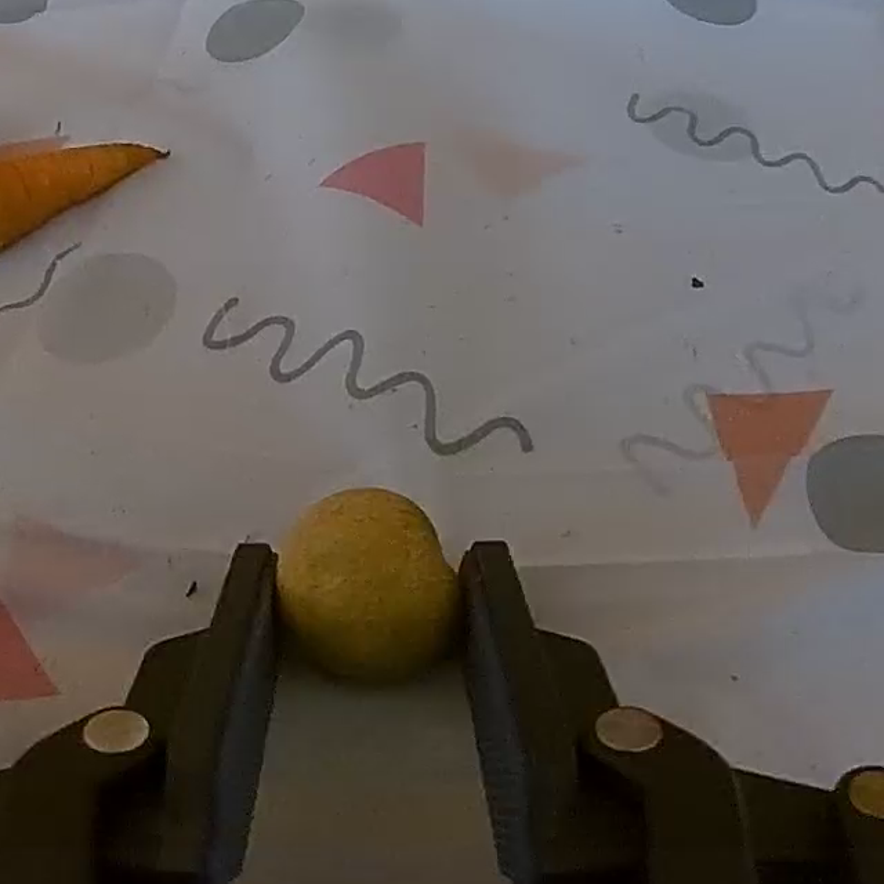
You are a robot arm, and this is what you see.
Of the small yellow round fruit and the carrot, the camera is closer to the small yellow round fruit.
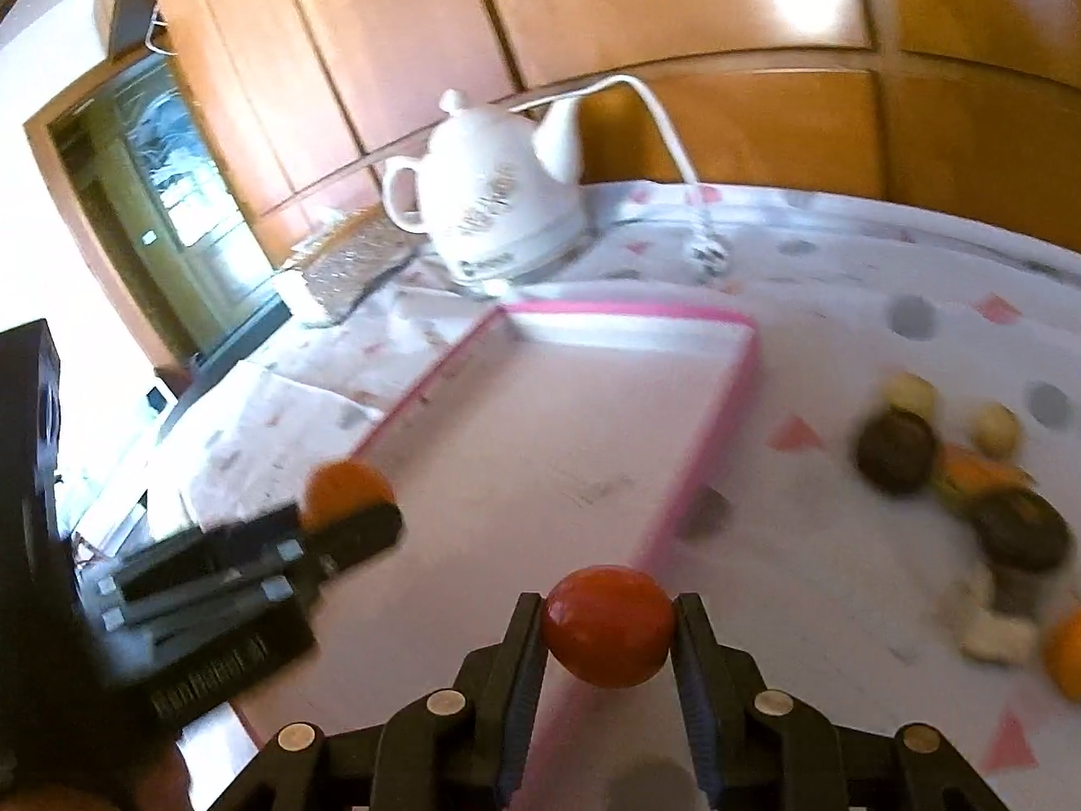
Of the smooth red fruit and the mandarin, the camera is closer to the smooth red fruit.
